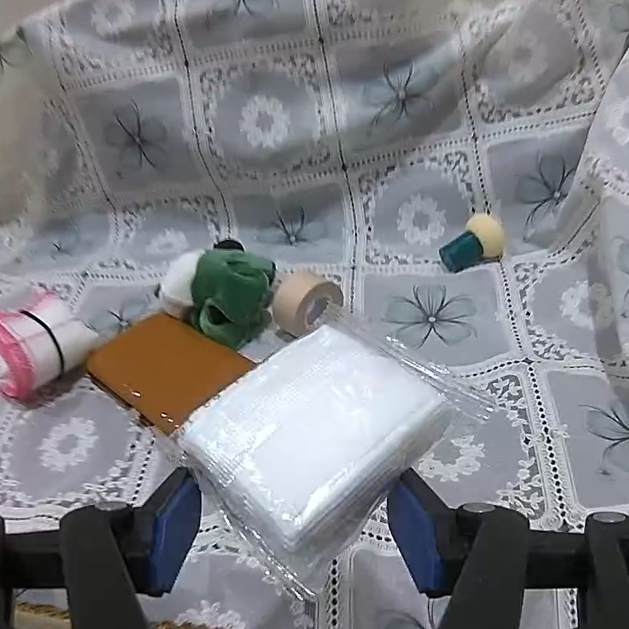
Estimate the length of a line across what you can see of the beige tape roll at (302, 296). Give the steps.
Actual size ≈ 4.8 cm
Edge pixels: (275, 322), (326, 280)
Size in the image = sqrt((326 - 275)^2 + (322 - 280)^2) = 66 px
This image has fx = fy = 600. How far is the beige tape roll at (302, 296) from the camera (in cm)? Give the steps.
Depth = focal length * actual size / size in the image = 600 * 4.8 / 66 = 43.6 cm
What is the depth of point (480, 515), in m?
0.093
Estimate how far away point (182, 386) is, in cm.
38.5
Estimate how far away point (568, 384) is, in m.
0.355
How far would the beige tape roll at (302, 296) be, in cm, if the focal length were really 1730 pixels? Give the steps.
Depth = focal length * actual size / size in the image = 1730 * 4.8 / 66 = 125.8 cm
